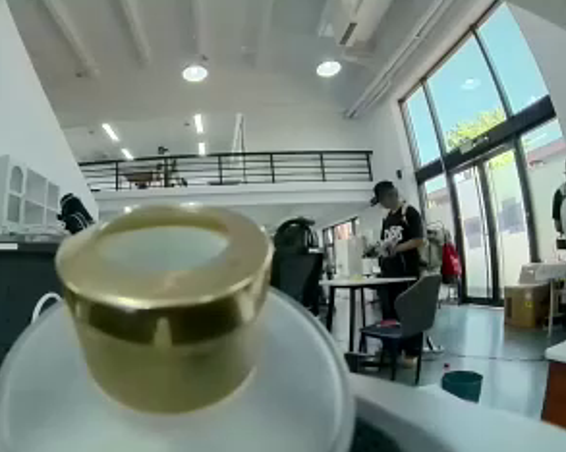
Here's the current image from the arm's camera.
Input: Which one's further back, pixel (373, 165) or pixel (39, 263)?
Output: pixel (373, 165)
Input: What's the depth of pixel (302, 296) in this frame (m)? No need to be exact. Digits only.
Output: 1.6
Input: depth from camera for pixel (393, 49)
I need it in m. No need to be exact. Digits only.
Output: 5.3
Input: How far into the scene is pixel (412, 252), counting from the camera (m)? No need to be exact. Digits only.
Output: 2.5
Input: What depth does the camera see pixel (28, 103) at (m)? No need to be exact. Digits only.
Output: 2.1
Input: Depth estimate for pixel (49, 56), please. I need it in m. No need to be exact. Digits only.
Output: 4.2
